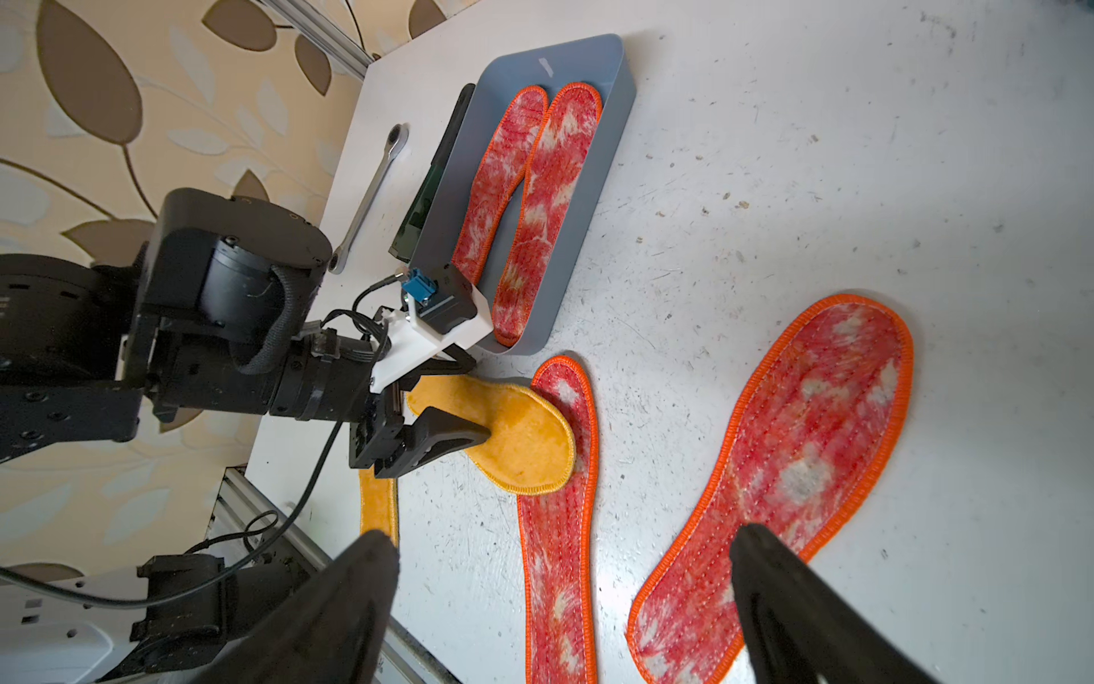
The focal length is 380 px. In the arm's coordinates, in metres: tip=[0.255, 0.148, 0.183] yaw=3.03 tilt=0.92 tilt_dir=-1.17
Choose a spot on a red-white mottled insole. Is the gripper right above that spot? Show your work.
Red-white mottled insole: pixel (822, 404)
Going straight down, the gripper lands at: (710, 503)
Gap right in the image ≈ 0.065 m
Gap up in the image ≈ 0.051 m
Image right, in the arm's axes = (cos(yaw), sin(yaw)) = (cos(3.03), sin(3.03)) = (-0.994, 0.111)
Image up, in the arm's axes = (-sin(yaw), cos(yaw)) = (-0.111, -0.994)
Move = gap right × image right + gap up × image up = 0.065 × (-0.994, 0.111) + 0.051 × (-0.111, -0.994) = (-0.070, -0.043) m
Target = tip + move = (0.255, 0.148) + (-0.070, -0.043) = (0.185, 0.105) m
Distance to move = √((-0.070)² + (-0.043)²) = 0.082 m
Lined up (within 0.02 m)? 0.082 ≥ 0.02, so no
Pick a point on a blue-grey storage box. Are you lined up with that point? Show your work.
Blue-grey storage box: pixel (590, 60)
Going straight down, the gripper lands at: (710, 503)
Gap right in the image ≈ -0.060 m
Gap up in the image ≈ 0.345 m
Image right, in the arm's axes = (cos(yaw), sin(yaw)) = (cos(3.03), sin(3.03)) = (-0.994, 0.111)
Image up, in the arm's axes = (-sin(yaw), cos(yaw)) = (-0.111, -0.994)
Move = gap right × image right + gap up × image up = -0.060 × (-0.994, 0.111) + 0.345 × (-0.111, -0.994) = (0.021, -0.350) m
Target = tip + move = (0.255, 0.148) + (0.021, -0.350) = (0.276, -0.202) m
Distance to move = √(0.021² + (-0.350)²) = 0.351 m
Lined up (within 0.02 m)? 0.351 ≥ 0.02, so no
